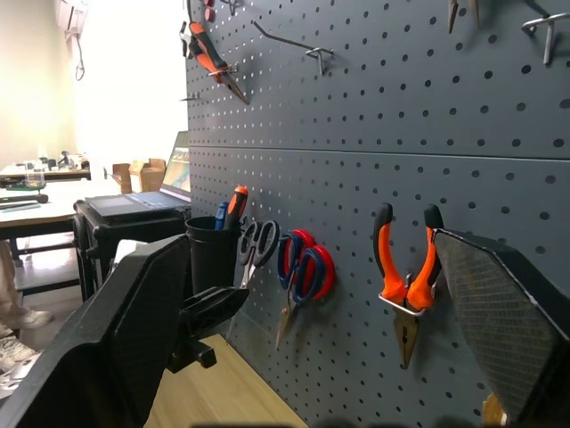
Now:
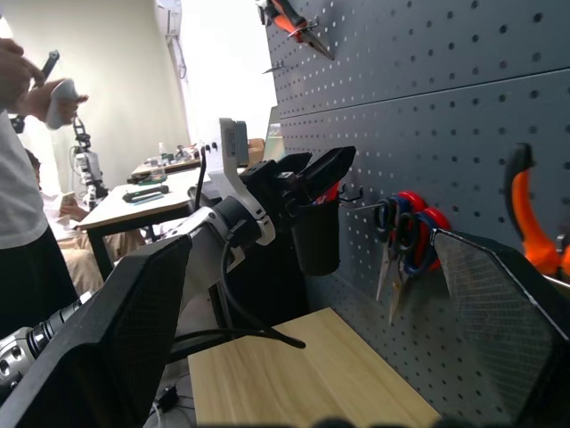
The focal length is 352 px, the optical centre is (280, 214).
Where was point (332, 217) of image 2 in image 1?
[231, 246]
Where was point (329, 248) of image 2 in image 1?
[227, 275]
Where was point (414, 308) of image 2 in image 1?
[298, 333]
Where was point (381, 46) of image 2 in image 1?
[290, 104]
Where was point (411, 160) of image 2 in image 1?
[306, 203]
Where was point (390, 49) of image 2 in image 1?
[297, 108]
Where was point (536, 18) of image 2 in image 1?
[400, 114]
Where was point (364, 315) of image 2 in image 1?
[252, 340]
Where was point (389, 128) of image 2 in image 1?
[290, 174]
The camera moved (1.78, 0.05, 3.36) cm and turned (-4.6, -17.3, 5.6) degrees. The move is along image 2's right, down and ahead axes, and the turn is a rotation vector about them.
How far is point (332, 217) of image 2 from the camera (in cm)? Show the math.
Same point in image 1: (231, 246)
Lens distortion: small
Without the rotation = (231, 246) rotated by (4.6, 17.3, -5.6) degrees = (340, 217)
Disparity in x = 340 - 332 = 8 px, too small to triangulate
Depth by eye ~ 47.0 cm
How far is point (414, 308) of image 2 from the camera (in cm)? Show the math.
Same point in image 1: (298, 333)
Lens distortion: small
Without the rotation = (298, 333) rotated by (4.6, 17.3, -5.6) degrees = (419, 301)
Disparity in y = 301 - 308 = -7 px, too small to triangulate
Depth by eye ~ 42.2 cm
